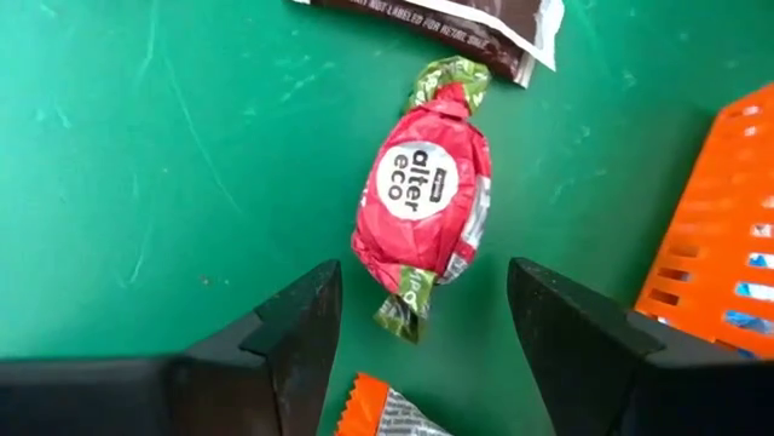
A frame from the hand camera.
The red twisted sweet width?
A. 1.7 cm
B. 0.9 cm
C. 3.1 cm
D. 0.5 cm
C
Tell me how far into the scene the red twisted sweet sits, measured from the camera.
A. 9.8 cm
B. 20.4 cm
A
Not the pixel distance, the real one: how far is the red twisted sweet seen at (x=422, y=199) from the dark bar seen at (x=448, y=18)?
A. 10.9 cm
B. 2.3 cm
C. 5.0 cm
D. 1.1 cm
C
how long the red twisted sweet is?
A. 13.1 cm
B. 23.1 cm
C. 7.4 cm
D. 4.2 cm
C
